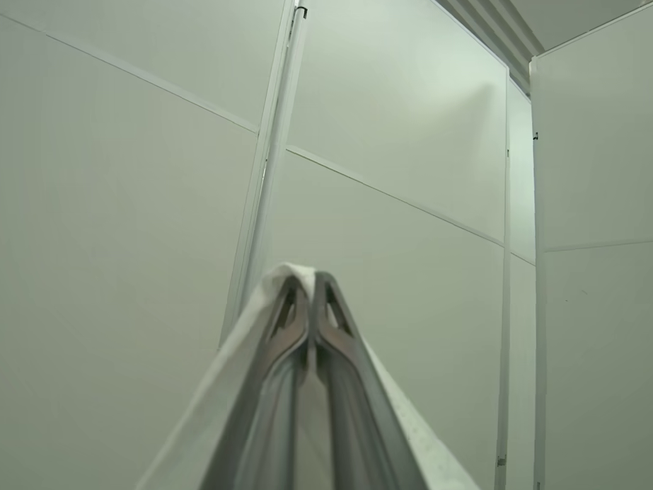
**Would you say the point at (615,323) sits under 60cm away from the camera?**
no

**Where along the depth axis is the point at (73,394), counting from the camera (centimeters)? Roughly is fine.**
It's roughly 52cm from the lens.

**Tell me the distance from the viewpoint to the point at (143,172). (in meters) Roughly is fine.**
It's roughly 0.63m from the lens.

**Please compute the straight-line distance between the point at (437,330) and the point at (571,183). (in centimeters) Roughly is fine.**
53cm

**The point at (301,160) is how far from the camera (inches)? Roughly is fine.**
Approximately 32in.

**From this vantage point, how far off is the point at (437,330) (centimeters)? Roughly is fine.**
It's 102cm away.

